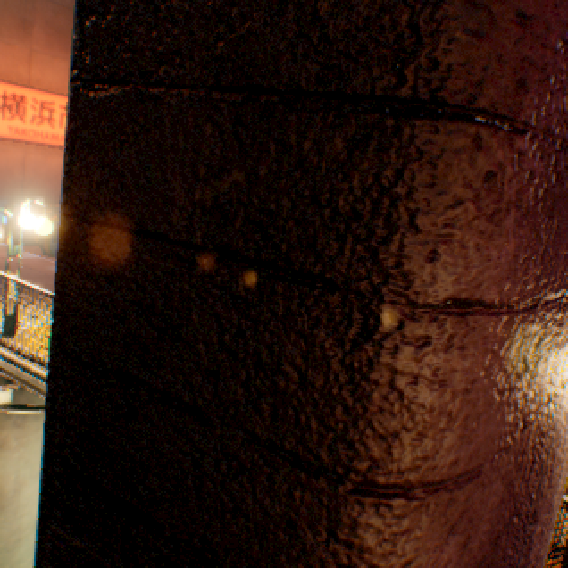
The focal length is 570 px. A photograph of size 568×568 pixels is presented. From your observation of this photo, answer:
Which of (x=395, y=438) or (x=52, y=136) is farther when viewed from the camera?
(x=52, y=136)

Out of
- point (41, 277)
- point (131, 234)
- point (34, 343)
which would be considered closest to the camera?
point (131, 234)

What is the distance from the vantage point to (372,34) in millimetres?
1138

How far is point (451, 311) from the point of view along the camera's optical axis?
1.17 meters

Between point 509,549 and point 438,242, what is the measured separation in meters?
1.54

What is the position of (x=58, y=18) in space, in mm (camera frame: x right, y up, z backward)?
(-6868, 8113, -18058)

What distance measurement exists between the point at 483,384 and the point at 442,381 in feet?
0.50

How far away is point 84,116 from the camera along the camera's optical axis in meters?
1.69

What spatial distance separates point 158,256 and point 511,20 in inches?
39.1

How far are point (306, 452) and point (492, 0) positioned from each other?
999 millimetres

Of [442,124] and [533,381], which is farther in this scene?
[533,381]

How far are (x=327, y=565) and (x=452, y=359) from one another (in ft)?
1.80

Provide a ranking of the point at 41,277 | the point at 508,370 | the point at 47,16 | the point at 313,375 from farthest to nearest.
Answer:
the point at 47,16, the point at 41,277, the point at 508,370, the point at 313,375

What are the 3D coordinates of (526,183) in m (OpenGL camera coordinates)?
(0.52, 0.22, -1.21)

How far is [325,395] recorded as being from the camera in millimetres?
1251

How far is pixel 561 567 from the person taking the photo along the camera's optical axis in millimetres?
2309

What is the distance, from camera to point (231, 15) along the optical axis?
135cm

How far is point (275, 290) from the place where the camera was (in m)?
1.32

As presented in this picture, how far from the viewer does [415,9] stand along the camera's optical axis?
109 cm

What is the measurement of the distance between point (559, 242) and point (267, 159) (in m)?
0.82

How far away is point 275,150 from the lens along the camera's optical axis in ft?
4.25

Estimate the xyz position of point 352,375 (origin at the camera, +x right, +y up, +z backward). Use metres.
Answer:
(0.15, -0.20, -1.21)

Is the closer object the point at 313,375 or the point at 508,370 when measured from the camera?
the point at 313,375
